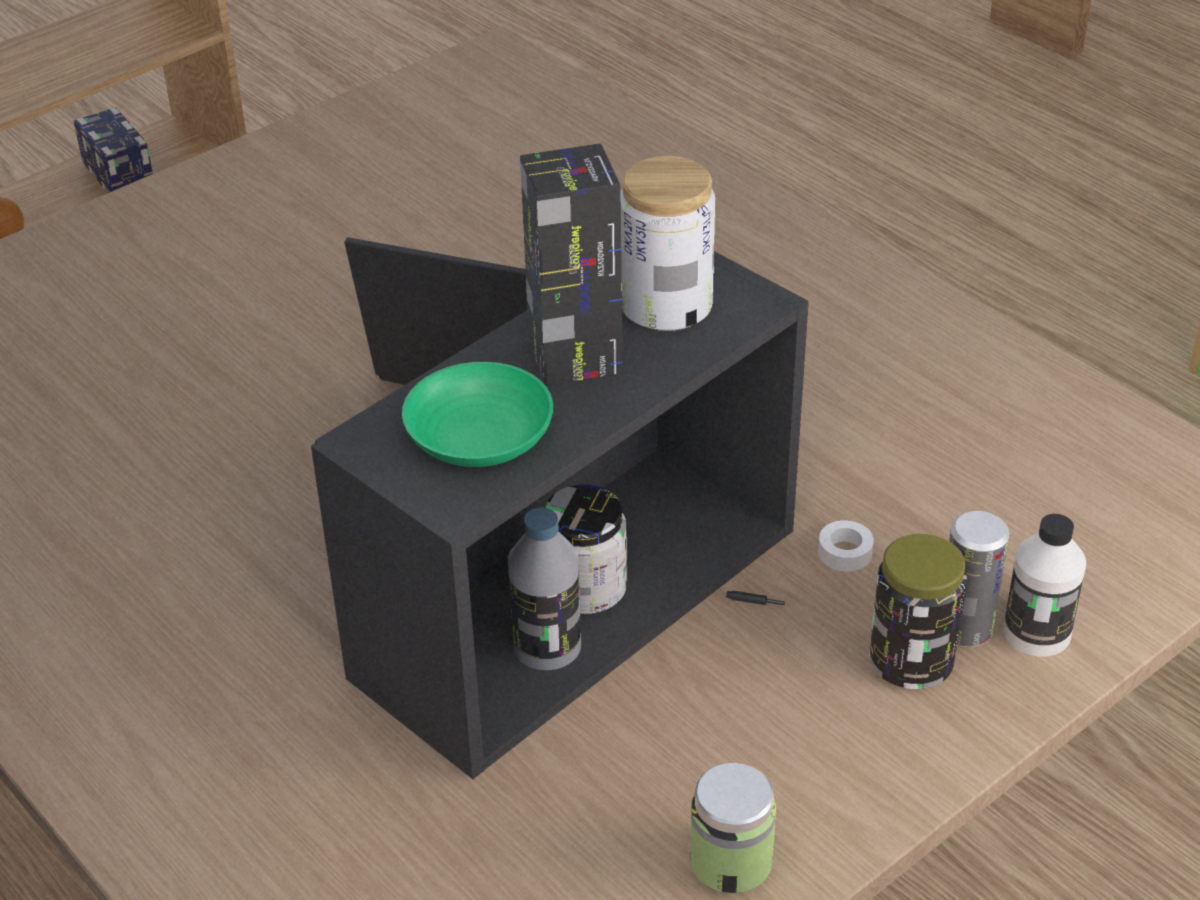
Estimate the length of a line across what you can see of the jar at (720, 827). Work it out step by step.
Physical size: about 6.8 cm
Edges: (691, 826), (774, 829)
Size in pixels = sqrt((774 - 691)^2 + (829 - 826)^2) = 83 px
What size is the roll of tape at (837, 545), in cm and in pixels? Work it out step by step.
Physical size: about 5.2 cm
Edges: (819, 544), (872, 548)
Size in pixels = sqrt((872 - 819)^2 + (548 - 544)^2) = 53 px
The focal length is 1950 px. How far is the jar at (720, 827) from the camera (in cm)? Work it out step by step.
Depth = focal length * physical size / size in pixels = 1950 * 6.8 / 83 = 159.8 cm
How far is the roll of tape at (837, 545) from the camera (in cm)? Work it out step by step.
Depth = focal length * physical size / size in pixels = 1950 * 5.2 / 53 = 191.3 cm
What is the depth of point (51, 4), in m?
4.28
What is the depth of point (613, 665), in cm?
182.9
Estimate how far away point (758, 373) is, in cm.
186.3
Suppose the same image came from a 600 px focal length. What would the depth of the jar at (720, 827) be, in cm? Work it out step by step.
Depth = focal length * physical size / size in pixels = 600 * 6.8 / 83 = 49.2 cm
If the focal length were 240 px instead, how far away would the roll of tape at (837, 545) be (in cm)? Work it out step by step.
Depth = focal length * physical size / size in pixels = 240 * 5.2 / 53 = 23.5 cm
